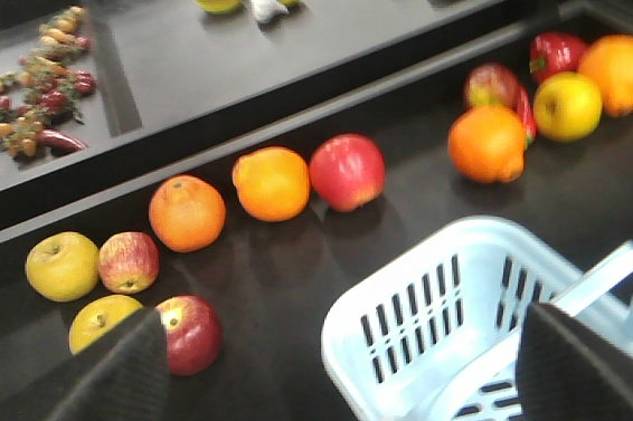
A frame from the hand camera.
Does the basket at (421, 338) appear on the left or right relative to the tool tip? -> Right.
How far forward must the end effector still travel before its fingertips draw even with the basket at (421, 338) in inches? Roughly is fine. -> 14 inches.
